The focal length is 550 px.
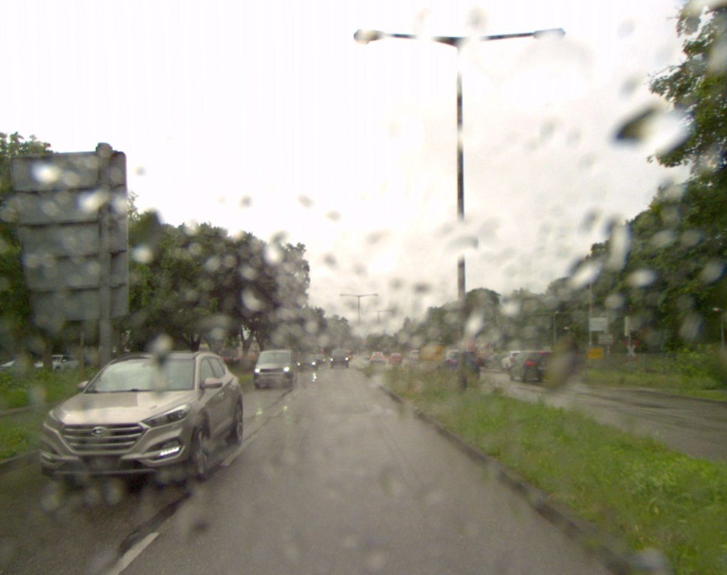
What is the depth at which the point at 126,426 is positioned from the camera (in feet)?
19.3

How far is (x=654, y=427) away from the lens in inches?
467

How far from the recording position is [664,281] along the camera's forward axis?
56.7 m

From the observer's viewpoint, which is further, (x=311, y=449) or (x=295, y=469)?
(x=311, y=449)

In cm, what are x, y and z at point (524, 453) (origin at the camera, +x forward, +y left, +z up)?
(688, -203, -214)

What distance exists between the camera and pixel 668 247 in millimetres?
47545

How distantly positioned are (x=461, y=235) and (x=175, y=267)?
2219 centimetres

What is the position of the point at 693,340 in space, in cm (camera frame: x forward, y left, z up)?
(4650, -2720, -461)

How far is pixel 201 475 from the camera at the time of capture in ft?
21.6

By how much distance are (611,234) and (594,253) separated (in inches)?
142

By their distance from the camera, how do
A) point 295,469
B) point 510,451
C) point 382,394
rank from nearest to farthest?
point 510,451 < point 295,469 < point 382,394

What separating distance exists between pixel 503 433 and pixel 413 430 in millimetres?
2665

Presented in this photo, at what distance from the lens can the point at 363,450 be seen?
28.6 ft

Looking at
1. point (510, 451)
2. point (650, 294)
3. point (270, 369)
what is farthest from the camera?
point (650, 294)

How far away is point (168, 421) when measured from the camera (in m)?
6.08

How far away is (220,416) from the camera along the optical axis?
7.79 meters

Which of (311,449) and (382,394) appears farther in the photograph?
(382,394)

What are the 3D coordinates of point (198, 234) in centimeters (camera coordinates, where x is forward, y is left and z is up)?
(5279, 1606, 489)

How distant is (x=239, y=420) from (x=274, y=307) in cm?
4157

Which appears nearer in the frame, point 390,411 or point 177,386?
point 177,386

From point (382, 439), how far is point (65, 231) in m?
10.00

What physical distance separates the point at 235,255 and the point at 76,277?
3672cm

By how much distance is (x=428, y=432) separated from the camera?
10341 millimetres
